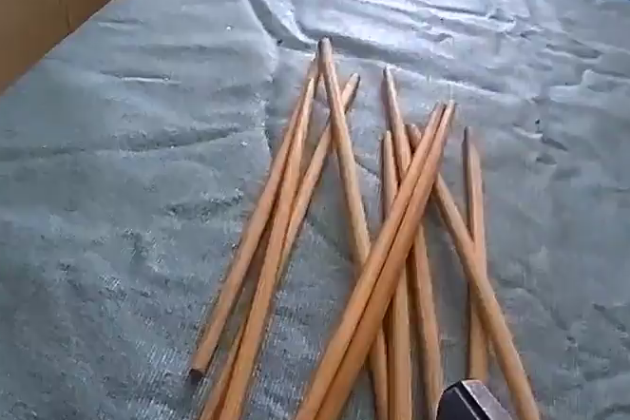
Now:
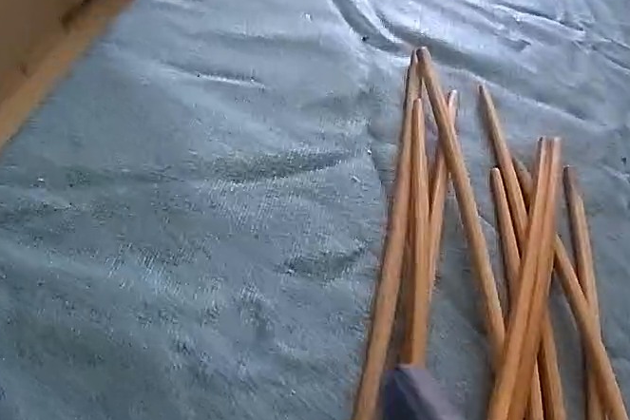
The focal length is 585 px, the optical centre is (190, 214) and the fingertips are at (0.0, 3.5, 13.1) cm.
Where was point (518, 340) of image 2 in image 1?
[377, 263]
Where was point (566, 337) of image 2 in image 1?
[449, 268]
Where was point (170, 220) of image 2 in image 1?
[75, 180]
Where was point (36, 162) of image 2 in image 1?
out of view
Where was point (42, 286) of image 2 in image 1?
out of view
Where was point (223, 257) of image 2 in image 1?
[114, 205]
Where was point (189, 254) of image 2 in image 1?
[86, 203]
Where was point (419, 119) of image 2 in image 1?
[308, 95]
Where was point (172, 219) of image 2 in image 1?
[77, 179]
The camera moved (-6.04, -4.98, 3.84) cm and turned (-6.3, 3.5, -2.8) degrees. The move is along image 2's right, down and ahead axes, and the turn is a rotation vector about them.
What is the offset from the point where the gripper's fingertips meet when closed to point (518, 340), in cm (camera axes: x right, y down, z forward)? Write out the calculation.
Same point in image 1: (377, 263)
Lens distortion: too large to triangulate
Depth ≈ 18.9 cm
Right of the camera ≈ 12.2 cm
Down from the camera ≈ 4.7 cm
From the fingertips = (right, down, depth) - fingertips = (12.2, 4.7, 18.9) - (0.0, 3.5, 13.1) = (12.2, 1.2, 5.8) cm
Between the fingers? no
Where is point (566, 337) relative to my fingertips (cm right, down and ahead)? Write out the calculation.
Same point in image 1: (449, 268)
Lens distortion: too large to triangulate
Depth ≈ 20.3 cm
Right of the camera ≈ 15.7 cm
Down from the camera ≈ 5.1 cm
From the fingertips = (right, down, depth) - fingertips = (15.7, 5.1, 20.3) - (0.0, 3.5, 13.1) = (15.7, 1.6, 7.2) cm
Between the fingers? no
